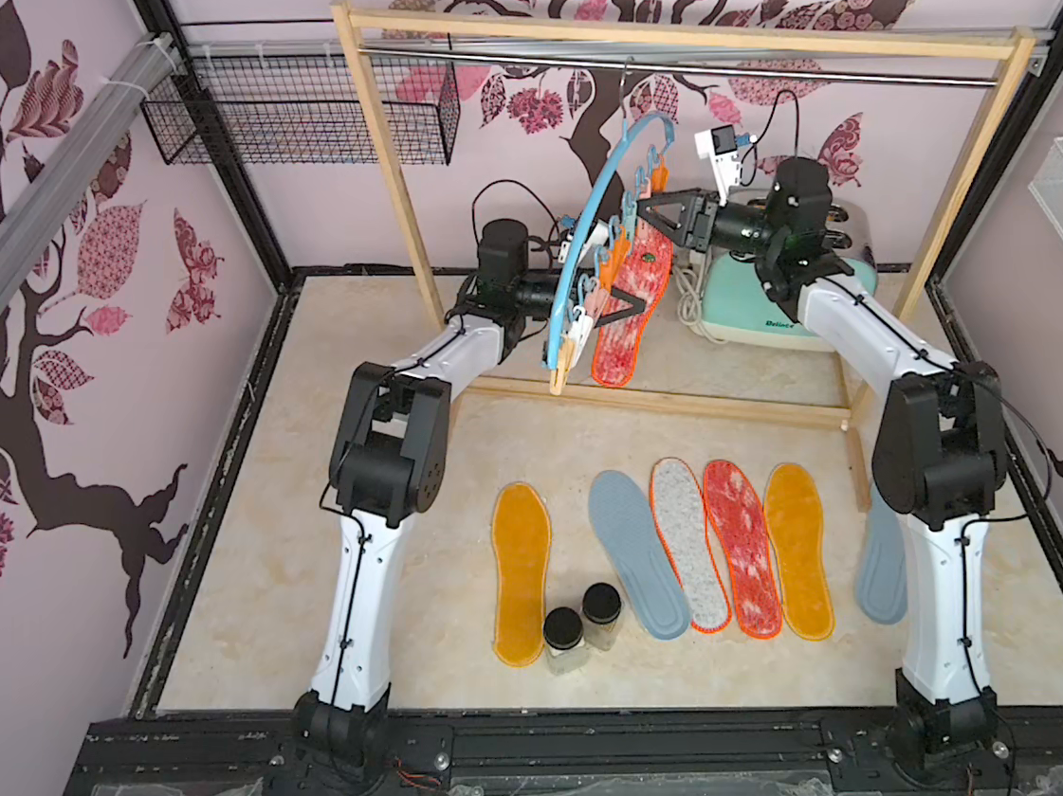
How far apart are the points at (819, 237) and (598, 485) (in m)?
0.455
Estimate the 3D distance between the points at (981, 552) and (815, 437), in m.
0.407
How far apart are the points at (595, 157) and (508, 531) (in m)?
0.596
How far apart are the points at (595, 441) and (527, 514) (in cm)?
15.1
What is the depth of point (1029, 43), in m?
0.570
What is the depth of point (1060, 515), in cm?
98.6
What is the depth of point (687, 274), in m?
1.131
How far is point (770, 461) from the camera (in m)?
0.991
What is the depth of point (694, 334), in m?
1.127
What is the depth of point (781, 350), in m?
1.122
